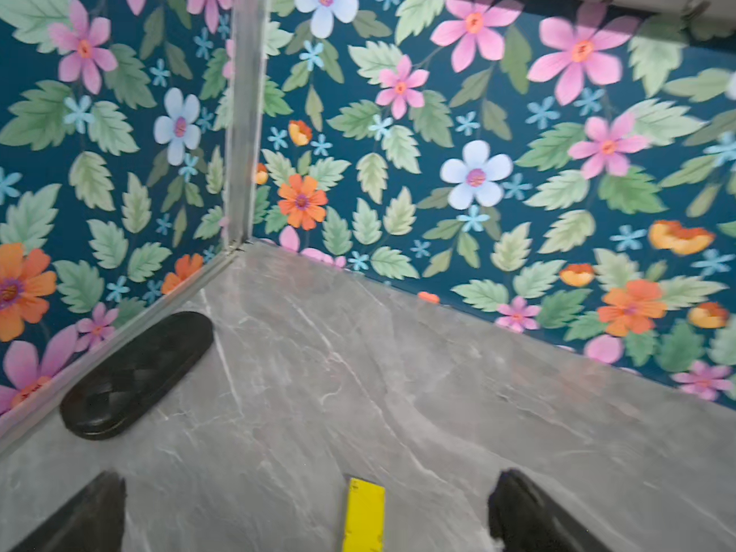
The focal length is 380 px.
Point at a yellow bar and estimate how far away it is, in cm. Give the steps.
Location: (359, 543)
Edge pixels: (342, 544), (383, 546)
Apparent size = sqrt((383 - 342)^2 + (546 - 544)^2) = 41 px
Real size ≈ 3.0 cm
Depth = focal length * real size / apparent size = 380 * 3.0 / 41 = 27.8 cm
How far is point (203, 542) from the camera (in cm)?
27.4
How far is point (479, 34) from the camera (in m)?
0.45
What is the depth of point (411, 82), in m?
0.50
